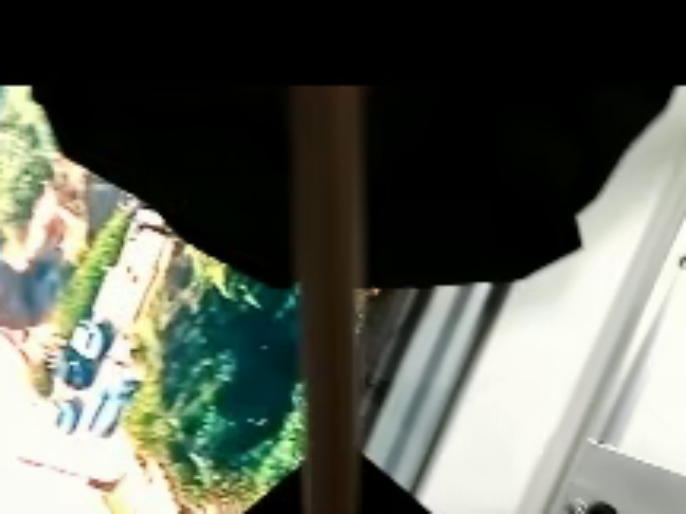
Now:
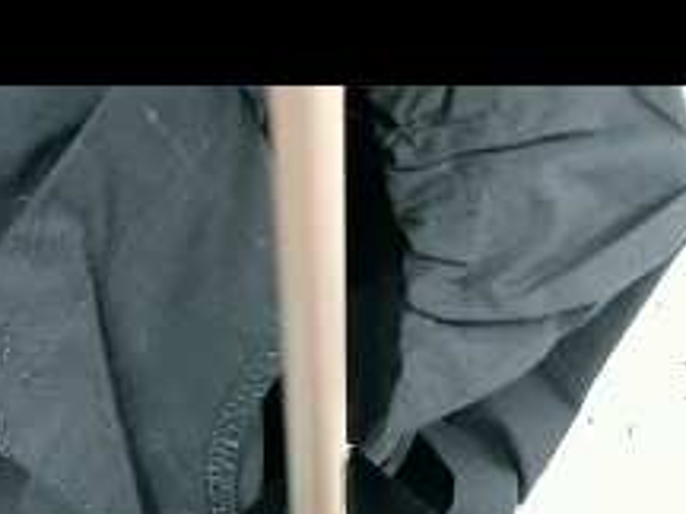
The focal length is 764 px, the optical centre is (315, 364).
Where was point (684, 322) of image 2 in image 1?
out of view
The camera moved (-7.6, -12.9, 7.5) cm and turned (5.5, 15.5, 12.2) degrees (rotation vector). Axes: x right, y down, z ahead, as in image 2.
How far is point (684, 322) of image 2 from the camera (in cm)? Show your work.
In image 1: out of view, so can't triangulate
Estimated depth ≈ 41.3 cm
